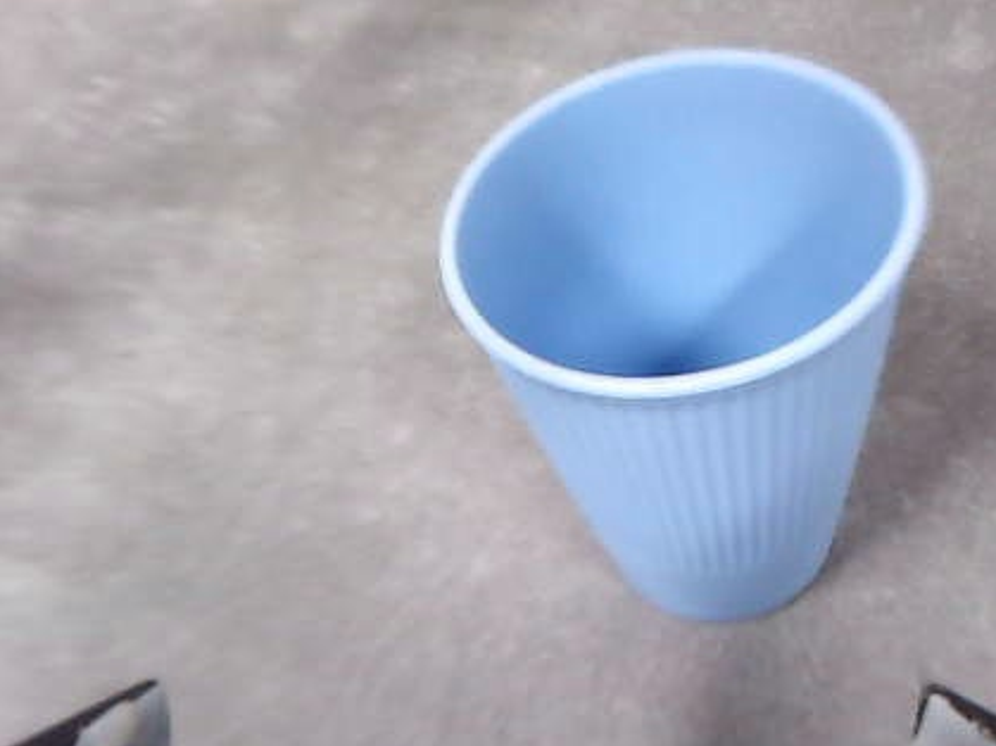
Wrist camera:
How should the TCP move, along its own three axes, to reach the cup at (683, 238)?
right: 3.0 cm; up: 4.2 cm; forward: 12.1 cm
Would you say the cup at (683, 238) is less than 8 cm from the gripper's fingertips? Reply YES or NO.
NO
